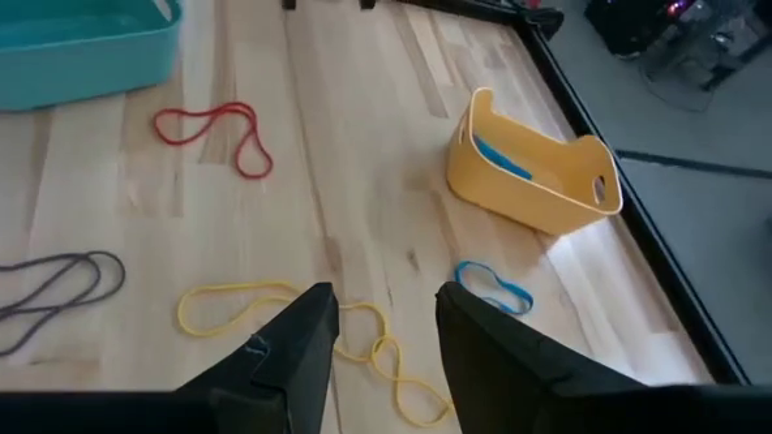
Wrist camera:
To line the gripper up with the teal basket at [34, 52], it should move two hundred seven millimetres left and sixty-seven millimetres up.
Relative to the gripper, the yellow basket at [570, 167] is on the right.
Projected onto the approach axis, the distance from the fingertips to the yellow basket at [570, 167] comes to three hundred thirty-three millimetres.
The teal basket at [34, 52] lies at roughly two hundred fifty-nine millimetres from the camera.
